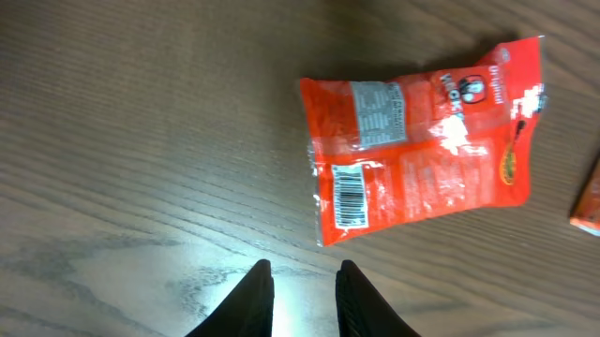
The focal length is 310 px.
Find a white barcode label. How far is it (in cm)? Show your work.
Location: (349, 178)
Opposite edges: (347, 165), (352, 228)
Apparent size = sqrt((352 - 347)**2 + (228 - 165)**2) = 63 px
Actual size ~ 4.1 cm
Depth = focal length * actual size / apparent size = 310 * 4.1 / 63 = 20.2 cm
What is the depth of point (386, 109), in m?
0.188
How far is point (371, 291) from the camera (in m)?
0.072
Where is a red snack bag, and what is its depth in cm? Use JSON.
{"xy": [422, 136], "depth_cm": 19.0}
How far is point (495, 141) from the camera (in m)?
0.193
